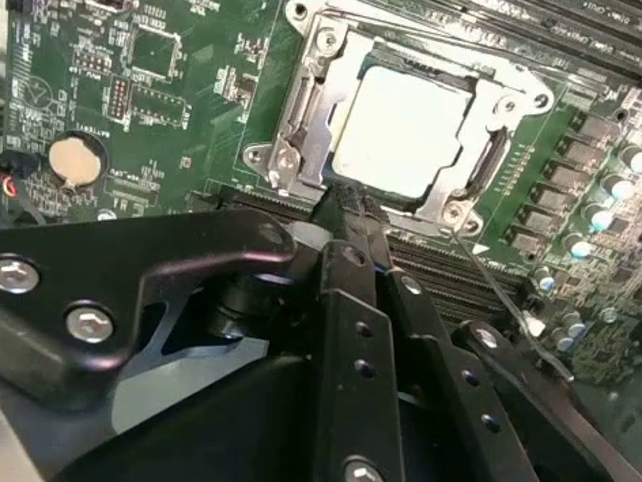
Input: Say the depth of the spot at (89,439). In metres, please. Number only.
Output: 0.066
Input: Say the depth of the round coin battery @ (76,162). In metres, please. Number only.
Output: 0.206
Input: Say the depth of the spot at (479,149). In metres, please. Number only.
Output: 0.203
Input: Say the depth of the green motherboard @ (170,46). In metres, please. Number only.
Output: 0.191
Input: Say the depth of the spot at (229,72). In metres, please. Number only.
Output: 0.195
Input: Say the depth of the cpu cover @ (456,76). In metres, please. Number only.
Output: 0.193
